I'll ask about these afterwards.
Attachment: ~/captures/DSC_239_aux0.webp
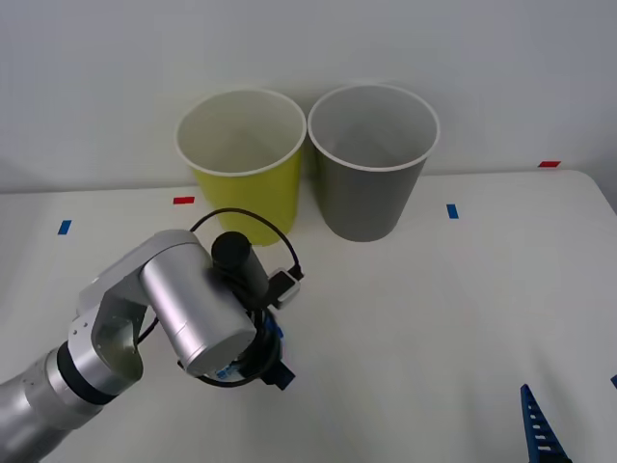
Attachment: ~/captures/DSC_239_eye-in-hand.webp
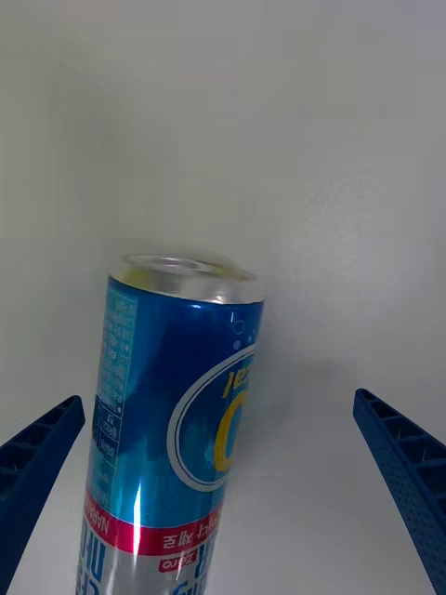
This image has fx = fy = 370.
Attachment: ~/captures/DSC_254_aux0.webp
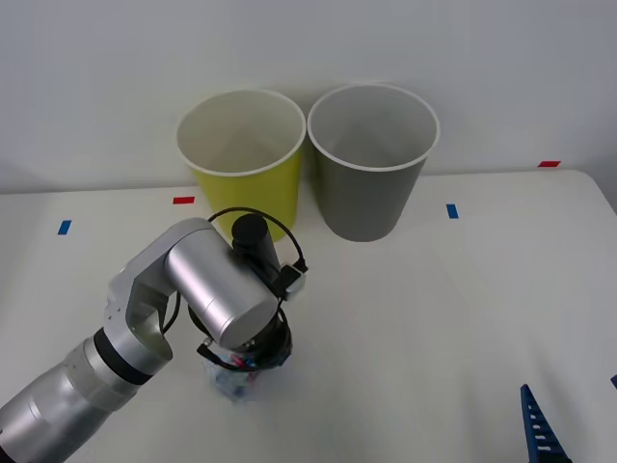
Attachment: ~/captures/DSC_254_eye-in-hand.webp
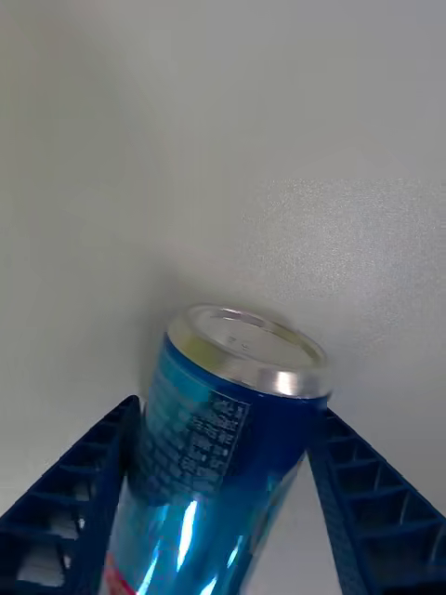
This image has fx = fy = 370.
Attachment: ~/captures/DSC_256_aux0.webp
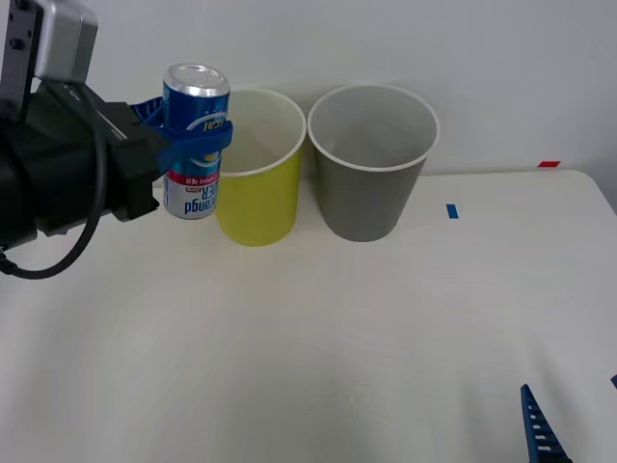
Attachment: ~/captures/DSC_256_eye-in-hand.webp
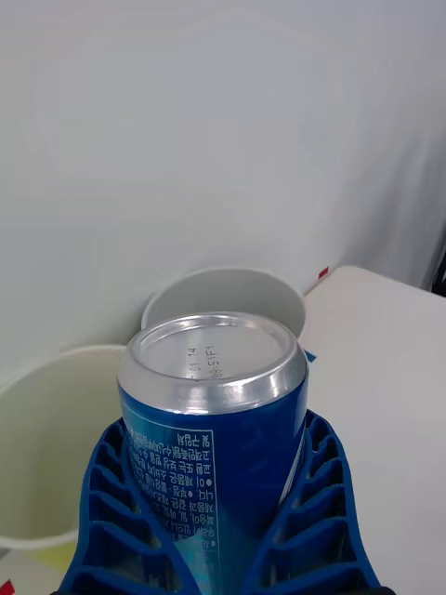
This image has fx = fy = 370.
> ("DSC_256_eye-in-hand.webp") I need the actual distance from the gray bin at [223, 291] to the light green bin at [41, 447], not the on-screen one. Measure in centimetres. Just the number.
31.5
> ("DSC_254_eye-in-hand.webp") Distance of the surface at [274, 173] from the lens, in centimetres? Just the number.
12.9
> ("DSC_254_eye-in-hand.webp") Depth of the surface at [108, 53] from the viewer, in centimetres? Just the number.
12.4
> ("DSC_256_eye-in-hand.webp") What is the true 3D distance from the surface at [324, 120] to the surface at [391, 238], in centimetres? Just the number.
58.2
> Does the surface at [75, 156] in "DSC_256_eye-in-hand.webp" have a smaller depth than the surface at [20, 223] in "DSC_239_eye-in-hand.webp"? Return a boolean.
false
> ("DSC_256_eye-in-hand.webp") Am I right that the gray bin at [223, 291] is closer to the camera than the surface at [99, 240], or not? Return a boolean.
false
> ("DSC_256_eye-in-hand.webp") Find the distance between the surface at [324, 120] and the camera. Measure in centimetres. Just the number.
62.6
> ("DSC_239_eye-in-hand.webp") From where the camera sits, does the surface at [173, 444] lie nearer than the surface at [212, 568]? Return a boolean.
true
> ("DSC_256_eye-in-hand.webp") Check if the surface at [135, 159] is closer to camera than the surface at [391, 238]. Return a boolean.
true
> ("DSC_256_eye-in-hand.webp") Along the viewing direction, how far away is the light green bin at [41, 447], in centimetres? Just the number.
42.6
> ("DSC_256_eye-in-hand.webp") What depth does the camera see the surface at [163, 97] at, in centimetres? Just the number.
39.8
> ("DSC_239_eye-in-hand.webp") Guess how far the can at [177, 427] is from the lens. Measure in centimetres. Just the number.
10.9
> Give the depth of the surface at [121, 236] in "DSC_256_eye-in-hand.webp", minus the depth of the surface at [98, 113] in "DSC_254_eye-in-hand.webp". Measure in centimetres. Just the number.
29.7
